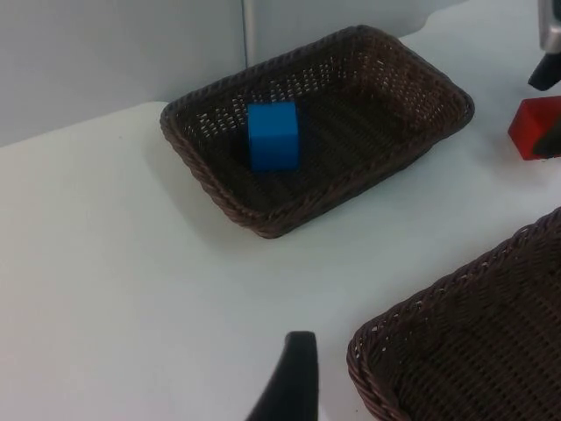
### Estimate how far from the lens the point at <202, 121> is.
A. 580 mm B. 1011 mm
A.

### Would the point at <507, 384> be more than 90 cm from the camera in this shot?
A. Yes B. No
B.

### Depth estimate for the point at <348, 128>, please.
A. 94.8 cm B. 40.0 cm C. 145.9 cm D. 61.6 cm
D.

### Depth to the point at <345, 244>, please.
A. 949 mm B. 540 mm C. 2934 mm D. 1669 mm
B.

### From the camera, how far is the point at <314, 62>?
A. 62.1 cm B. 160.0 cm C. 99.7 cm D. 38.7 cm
A.

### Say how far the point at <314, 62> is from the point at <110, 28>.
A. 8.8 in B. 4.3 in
A.

